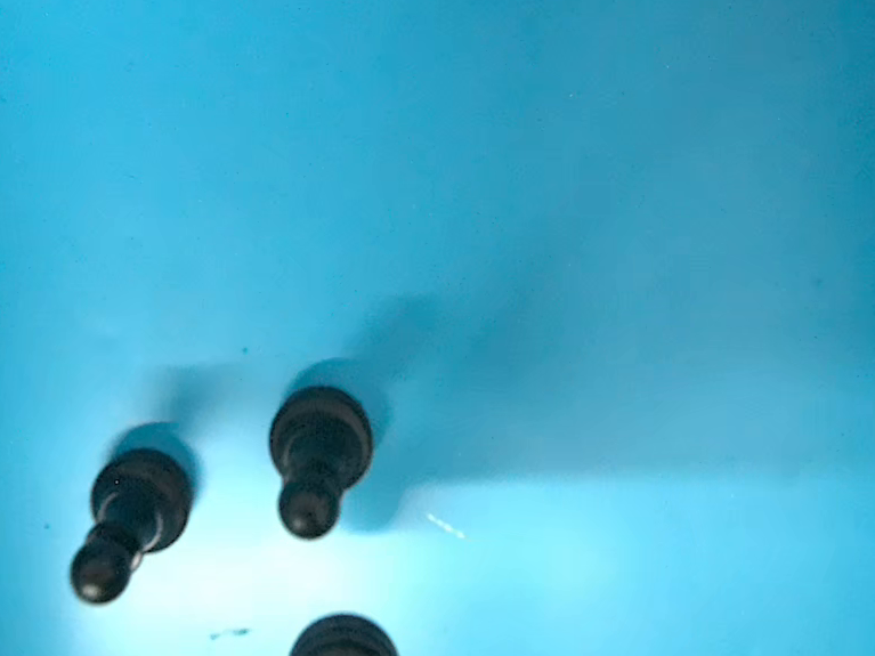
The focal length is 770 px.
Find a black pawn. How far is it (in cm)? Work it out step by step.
Pixel: (319, 431)
Opposite edges: (273, 462), (370, 462)
Size in pixels = 370 - 273 = 97 px
Physical size ≈ 1.4 cm
Distance = focal length · physical size / size in pixels = 770 · 1.4 / 97 = 11.1 cm
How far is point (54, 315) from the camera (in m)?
0.117
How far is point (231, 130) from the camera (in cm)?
10.9
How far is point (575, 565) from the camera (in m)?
0.120
